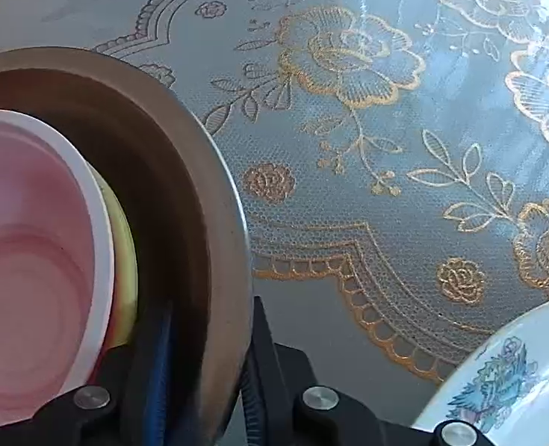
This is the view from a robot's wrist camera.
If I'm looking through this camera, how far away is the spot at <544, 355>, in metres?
Approx. 0.116 m.
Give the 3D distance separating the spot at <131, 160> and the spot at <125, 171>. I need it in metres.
Approx. 0.004 m.
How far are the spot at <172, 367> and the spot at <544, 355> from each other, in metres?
Approx. 0.106 m.
